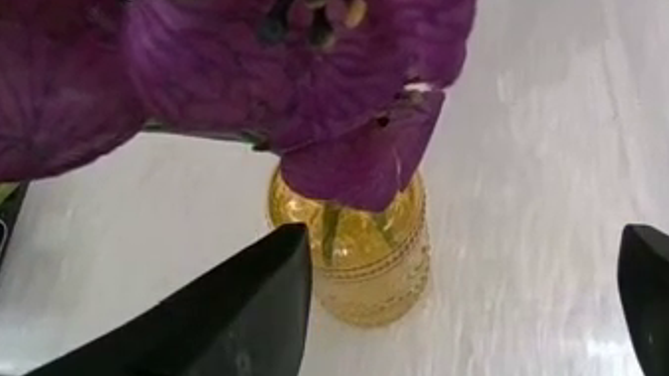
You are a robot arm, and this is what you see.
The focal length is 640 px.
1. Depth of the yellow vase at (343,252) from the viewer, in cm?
25.0
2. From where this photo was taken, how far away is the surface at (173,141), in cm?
38.9
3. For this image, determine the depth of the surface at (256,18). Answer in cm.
4.8
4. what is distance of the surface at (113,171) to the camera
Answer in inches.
15.2
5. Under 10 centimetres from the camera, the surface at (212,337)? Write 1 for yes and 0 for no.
1
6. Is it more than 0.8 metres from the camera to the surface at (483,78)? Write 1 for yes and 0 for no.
0
